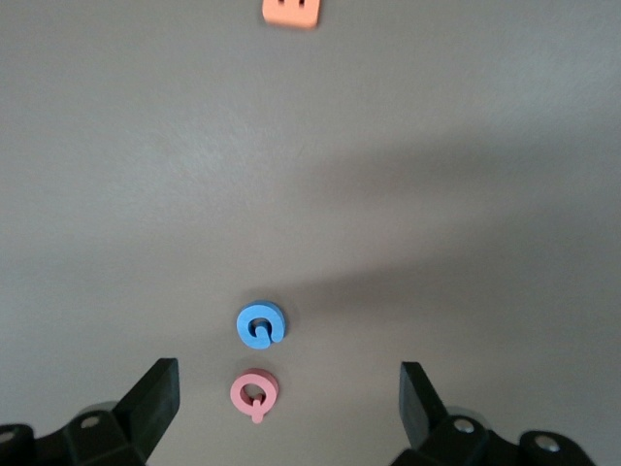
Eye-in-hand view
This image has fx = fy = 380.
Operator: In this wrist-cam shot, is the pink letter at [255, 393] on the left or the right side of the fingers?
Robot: left
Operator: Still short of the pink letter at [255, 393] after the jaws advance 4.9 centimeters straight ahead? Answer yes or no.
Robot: yes
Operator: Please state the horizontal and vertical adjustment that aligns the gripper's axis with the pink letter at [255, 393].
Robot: 3.1 centimeters left, then 5.9 centimeters down
